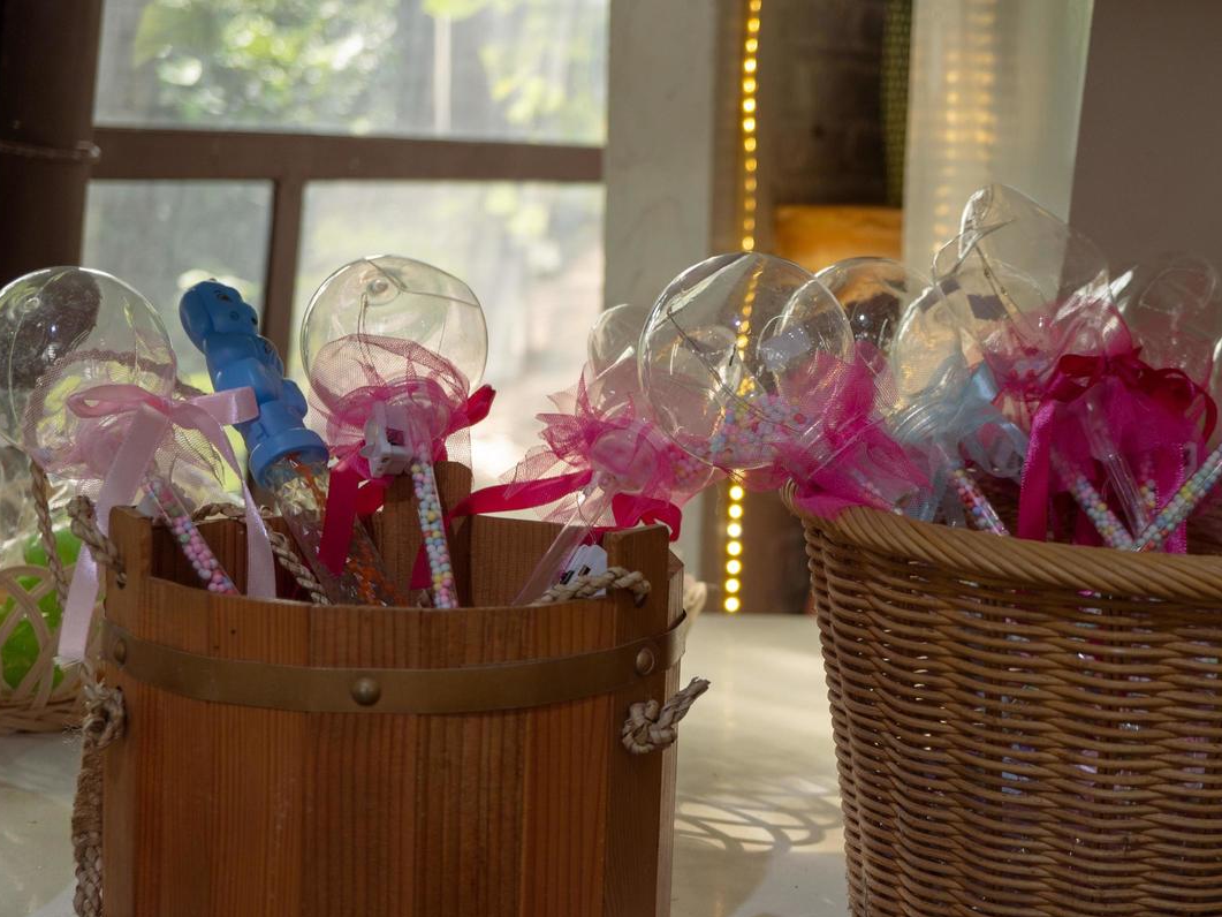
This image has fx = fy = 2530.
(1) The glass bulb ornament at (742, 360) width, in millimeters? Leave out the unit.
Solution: 95
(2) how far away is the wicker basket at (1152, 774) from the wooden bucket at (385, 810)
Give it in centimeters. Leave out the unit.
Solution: 32.1
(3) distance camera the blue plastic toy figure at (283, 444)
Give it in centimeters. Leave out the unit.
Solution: 113.9
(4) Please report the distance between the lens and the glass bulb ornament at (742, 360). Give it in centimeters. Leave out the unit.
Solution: 112.0
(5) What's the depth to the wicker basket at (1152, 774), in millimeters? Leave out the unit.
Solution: 1070
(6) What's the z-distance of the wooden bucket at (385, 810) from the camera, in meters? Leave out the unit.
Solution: 1.052
